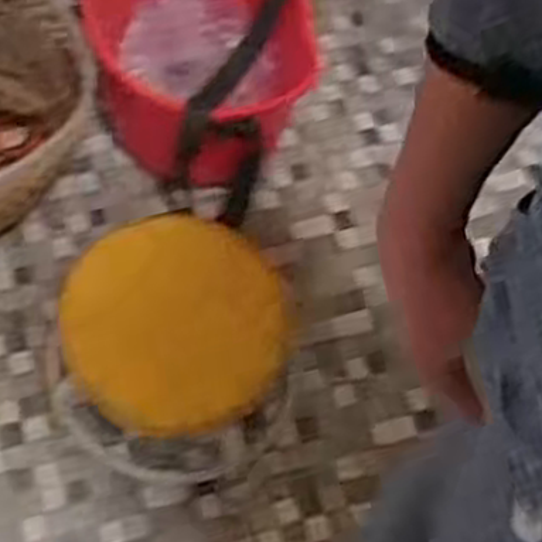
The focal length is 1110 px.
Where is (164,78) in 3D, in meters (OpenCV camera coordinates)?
(-0.141, -0.256, 1.462)

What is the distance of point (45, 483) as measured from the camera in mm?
1310

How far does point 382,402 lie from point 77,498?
38.3cm

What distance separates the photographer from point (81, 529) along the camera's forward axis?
4.244ft

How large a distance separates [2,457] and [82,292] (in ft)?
0.85

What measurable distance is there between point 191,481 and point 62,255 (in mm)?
333

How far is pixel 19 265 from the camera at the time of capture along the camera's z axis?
4.529 feet

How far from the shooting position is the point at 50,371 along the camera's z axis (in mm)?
1360

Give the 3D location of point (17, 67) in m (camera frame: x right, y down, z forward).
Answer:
(-0.325, -0.262, 1.396)

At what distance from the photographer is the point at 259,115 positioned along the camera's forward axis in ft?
4.25

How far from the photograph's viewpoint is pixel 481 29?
51.2 centimetres

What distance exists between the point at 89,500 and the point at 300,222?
17.30 inches

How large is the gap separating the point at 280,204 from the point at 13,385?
16.42 inches

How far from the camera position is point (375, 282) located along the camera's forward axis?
1.43m

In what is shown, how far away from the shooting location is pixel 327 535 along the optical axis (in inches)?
51.93

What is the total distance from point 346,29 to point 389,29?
0.208 feet

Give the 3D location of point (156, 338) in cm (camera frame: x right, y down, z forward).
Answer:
(-12.5, 7.3, 121.5)

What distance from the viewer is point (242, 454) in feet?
4.36
